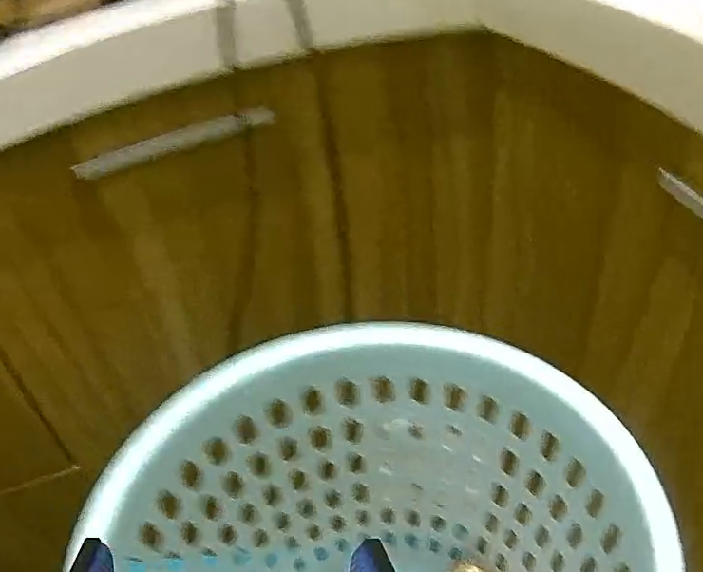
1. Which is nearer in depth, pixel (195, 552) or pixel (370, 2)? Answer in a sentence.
Pixel (195, 552) sits closer.
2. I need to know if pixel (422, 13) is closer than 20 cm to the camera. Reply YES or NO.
NO.
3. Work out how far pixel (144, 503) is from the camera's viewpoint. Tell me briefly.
Roughly 26.1 cm from the viewpoint.
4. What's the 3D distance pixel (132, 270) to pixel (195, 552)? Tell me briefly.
Looks like 23.7 cm.
